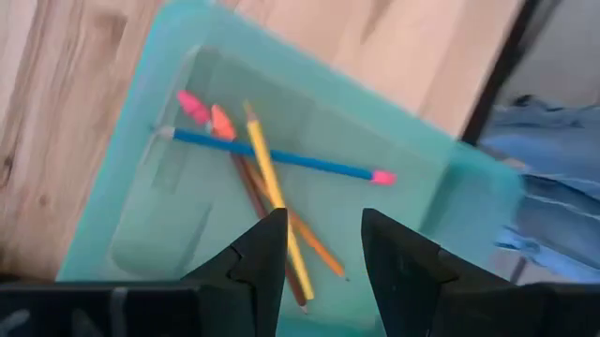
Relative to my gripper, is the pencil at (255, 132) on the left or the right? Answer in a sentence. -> Horizontally, the pencil at (255, 132) is offset from the gripper to the left.
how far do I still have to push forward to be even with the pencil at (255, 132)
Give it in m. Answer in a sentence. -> Moving straight along its axis, the tool tip reaches the level of the pencil at (255, 132) after 0.108 meters.
